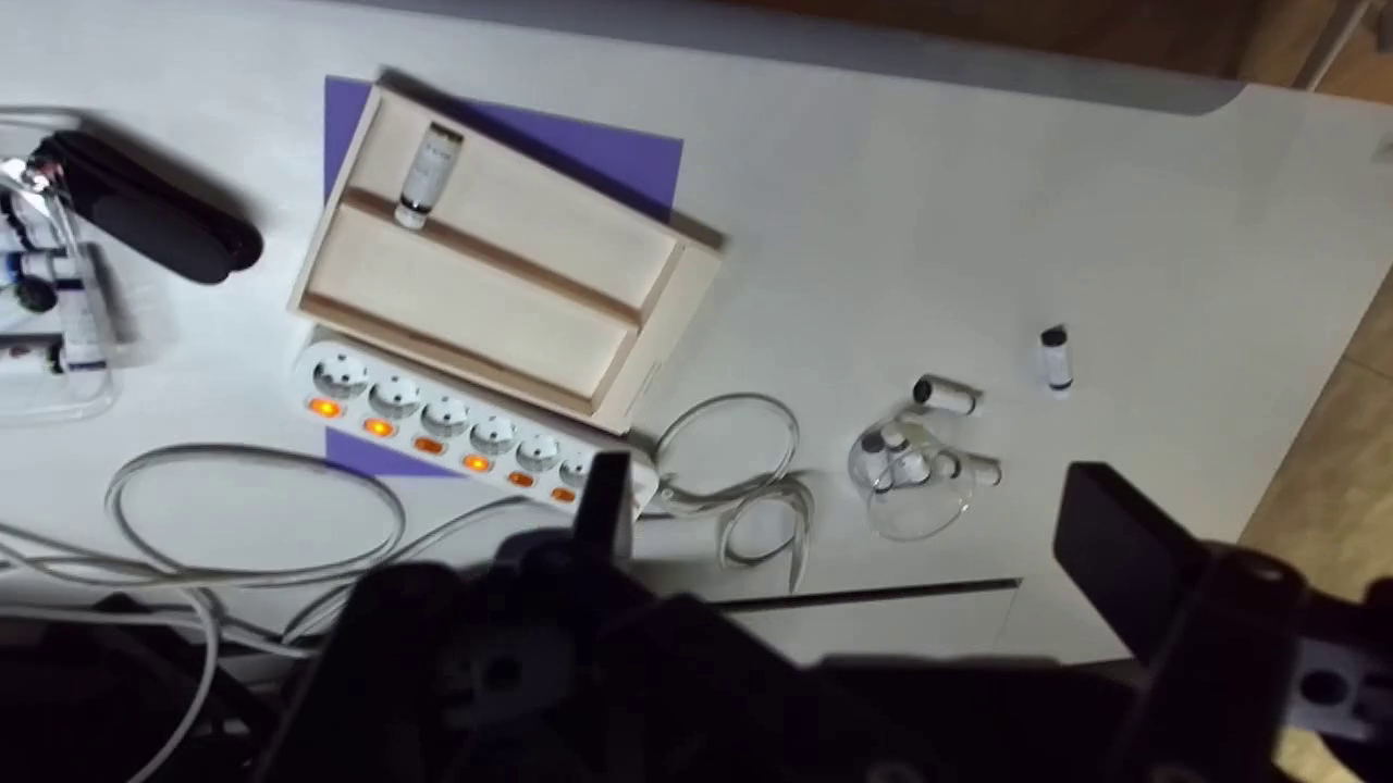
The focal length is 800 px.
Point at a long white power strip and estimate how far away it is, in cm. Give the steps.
Location: (370, 395)
Edge pixels: (295, 367), (652, 496)
Size in pixels = sqrt((652 - 295)^2 + (496 - 367)^2) = 380 px
Actual size ≈ 31.3 cm
Depth = focal length * actual size / size in pixels = 800 * 31.3 / 380 = 65.9 cm
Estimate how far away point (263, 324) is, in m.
0.608
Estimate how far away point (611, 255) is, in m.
0.650
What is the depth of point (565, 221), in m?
0.627
